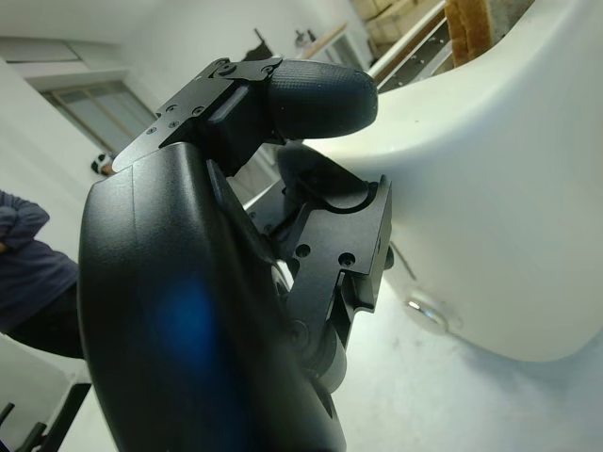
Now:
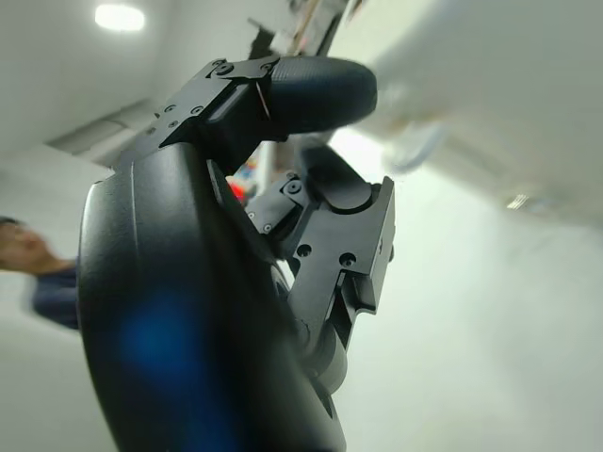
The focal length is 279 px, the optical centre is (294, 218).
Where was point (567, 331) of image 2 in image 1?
[435, 422]
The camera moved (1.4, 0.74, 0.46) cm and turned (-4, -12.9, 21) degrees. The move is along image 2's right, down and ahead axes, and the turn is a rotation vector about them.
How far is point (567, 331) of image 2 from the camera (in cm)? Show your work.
In image 1: (435, 422)
Lens distortion: too large to triangulate
Depth ≈ 13.7 cm
